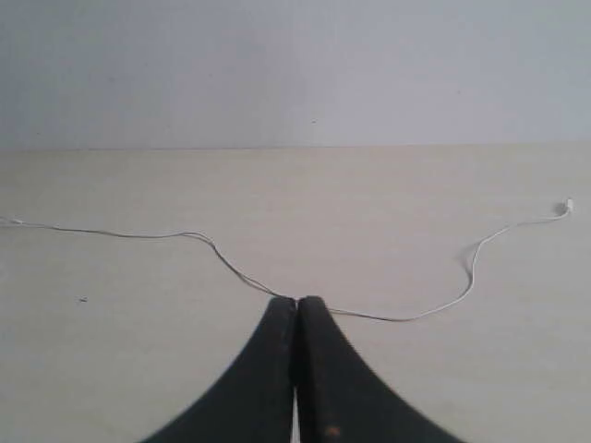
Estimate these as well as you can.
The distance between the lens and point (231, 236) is 52 centimetres.
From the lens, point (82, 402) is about 34 centimetres away.
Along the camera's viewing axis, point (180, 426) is 6 centimetres out.
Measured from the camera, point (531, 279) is 41 centimetres away.
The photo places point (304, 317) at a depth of 10 centimetres.
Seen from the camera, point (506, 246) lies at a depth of 45 centimetres.
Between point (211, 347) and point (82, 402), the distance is 10 centimetres.
